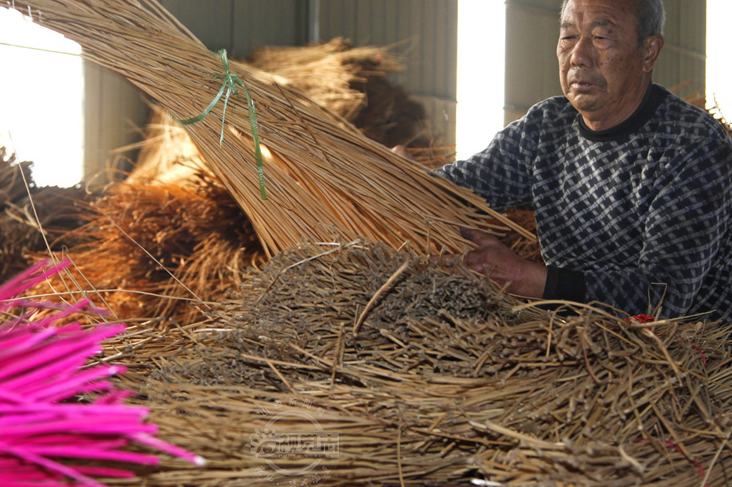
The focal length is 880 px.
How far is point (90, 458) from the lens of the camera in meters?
0.73

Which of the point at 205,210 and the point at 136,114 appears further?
the point at 136,114

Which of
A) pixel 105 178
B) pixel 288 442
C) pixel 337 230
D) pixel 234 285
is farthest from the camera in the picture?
pixel 105 178

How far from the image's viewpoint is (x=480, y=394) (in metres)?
0.98

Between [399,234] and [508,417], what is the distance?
31.1 inches

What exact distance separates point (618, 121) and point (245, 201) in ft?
2.57

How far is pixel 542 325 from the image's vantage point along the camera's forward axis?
3.53 ft

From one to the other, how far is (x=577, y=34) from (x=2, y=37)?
16.3 feet

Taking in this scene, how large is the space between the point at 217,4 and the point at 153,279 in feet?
15.4

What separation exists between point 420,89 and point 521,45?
156cm

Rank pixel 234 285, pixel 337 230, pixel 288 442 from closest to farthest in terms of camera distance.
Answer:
pixel 288 442 → pixel 337 230 → pixel 234 285

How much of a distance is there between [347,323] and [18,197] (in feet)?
9.01

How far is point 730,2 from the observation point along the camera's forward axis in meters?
12.2

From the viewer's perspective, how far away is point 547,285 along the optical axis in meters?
1.60

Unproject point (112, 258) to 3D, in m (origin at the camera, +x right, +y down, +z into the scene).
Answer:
(-0.78, 0.05, 2.65)

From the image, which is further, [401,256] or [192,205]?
[192,205]

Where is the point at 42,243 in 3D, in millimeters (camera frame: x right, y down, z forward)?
(-1246, 2, 3284)

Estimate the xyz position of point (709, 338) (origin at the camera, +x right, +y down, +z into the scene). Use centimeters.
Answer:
(47, 13, 126)

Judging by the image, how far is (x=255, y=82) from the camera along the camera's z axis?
1.74 meters

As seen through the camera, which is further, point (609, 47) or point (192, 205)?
point (192, 205)

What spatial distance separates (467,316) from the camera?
1162 millimetres

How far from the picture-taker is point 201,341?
1210 mm

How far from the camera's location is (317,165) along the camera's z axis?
171 cm
